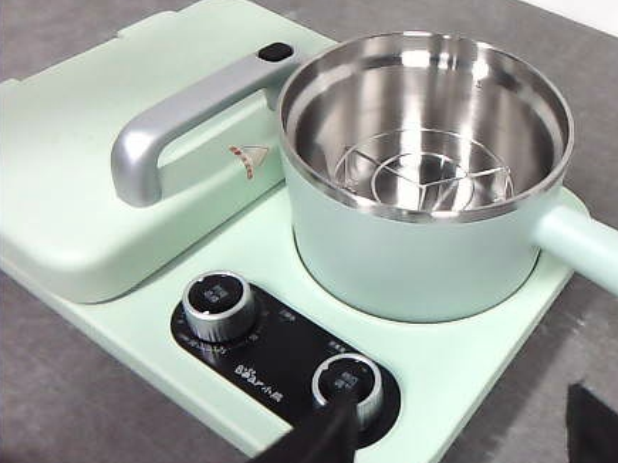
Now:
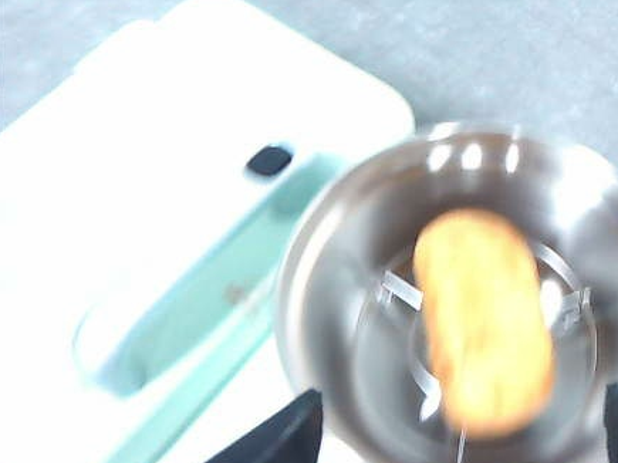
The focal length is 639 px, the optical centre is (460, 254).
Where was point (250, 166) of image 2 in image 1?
[259, 55]
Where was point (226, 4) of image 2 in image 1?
[239, 4]
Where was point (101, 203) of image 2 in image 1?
[135, 101]
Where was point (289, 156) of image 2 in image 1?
[290, 50]
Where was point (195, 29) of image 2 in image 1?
[214, 15]
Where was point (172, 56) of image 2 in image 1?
[196, 28]
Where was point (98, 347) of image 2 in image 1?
[140, 143]
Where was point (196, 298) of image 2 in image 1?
[209, 149]
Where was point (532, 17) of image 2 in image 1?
hidden
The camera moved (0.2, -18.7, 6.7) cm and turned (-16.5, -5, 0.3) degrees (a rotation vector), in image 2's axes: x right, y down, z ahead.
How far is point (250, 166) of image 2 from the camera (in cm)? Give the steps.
Same point in image 1: (259, 55)
Lens distortion: small
With the camera's turn undone = (259, 55) rotated by (16.5, 5, -0.3) degrees = (293, -164)
Parallax in y = -164 - 166 = -330 px
Pixels from centre = -164 - 254 = -418 px
Depth = (focal length * move down - pixels from centre * move ahead) / parallax = (639 * (-18.7) - (-418) * 6.7) / (-330) = (-11949.3 - (-2800.6)) / (-330) = -9148.7 / (-330) = 27.7 cm
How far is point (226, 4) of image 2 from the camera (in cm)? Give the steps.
Same point in image 1: (239, 4)
Lens distortion: small
With the camera's turn undone = (239, 4) rotated by (16.5, 5, -0.3) degrees = (265, -230)
Parallax in y = -230 - 4 = -234 px
Pixels from centre = -230 - 254 = -484 px
Depth = (focal length * move down - pixels from centre * move ahead) / parallax = (639 * (-18.7) - (-484) * 6.7) / (-234) = (-11949.3 - (-3242.8)) / (-234) = -8706.5 / (-234) = 37.2 cm
